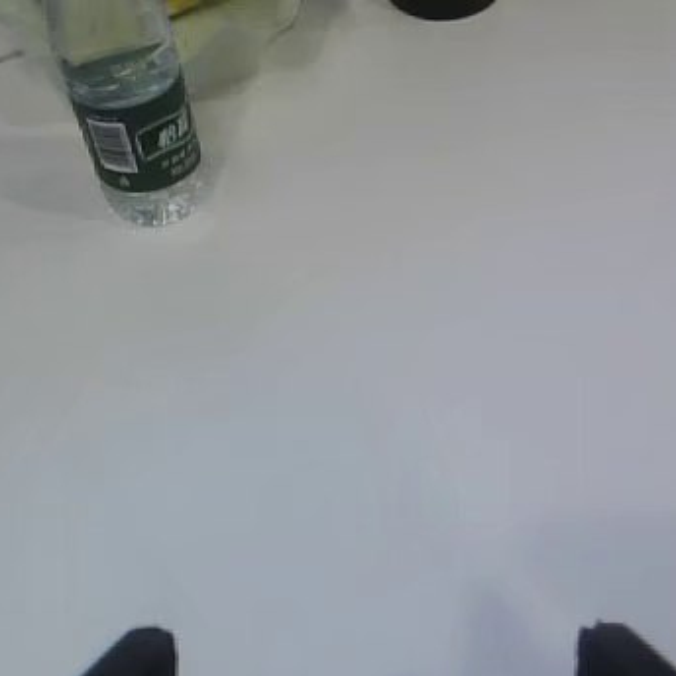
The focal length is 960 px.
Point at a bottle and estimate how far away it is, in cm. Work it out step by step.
Pixel: (112, 48)
Endpoints: (77, 120), (185, 91)
Span in pixels = sqrt((185 - 77)^2 + (120 - 91)^2) = 112 px
True span ≈ 5.7 cm
Depth = focal length * true span / span in pixels = 960 * 5.7 / 112 = 48.9 cm
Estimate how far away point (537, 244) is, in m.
0.524
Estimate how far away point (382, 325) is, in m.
0.498
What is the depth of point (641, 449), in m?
0.446
